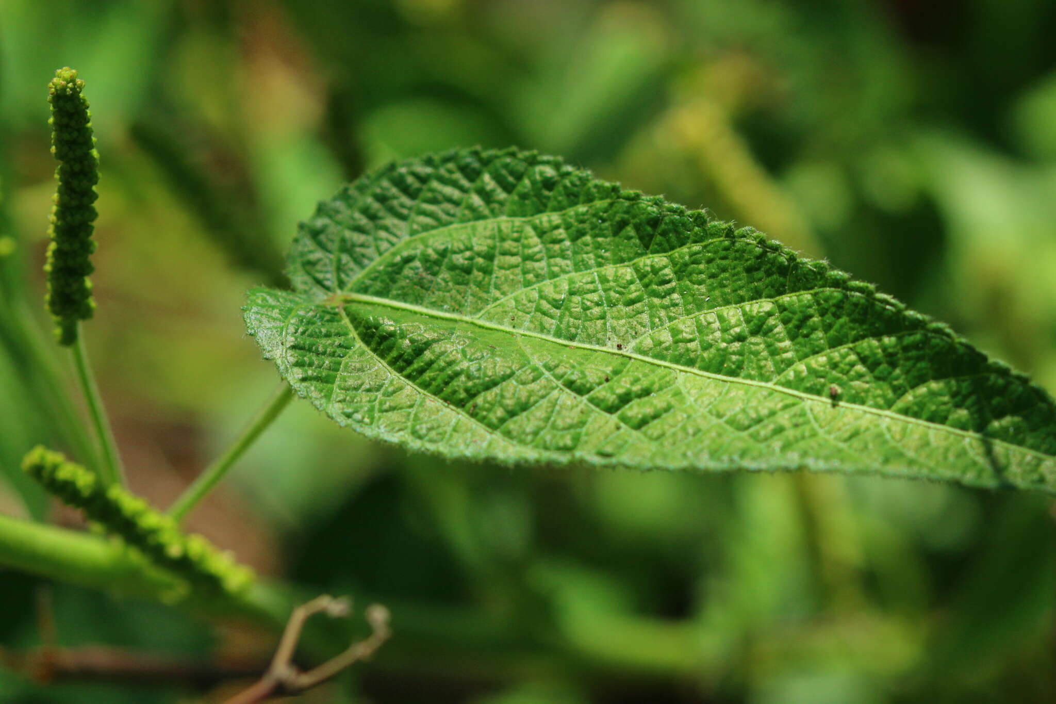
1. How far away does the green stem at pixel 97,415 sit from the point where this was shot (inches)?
Estimated at 5.3in.
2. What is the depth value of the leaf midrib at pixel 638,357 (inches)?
It's roughly 4.7in from the lens.
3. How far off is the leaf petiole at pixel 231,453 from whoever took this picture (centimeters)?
13.6cm.
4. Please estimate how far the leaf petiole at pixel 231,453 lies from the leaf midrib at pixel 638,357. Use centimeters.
4.3cm or so.
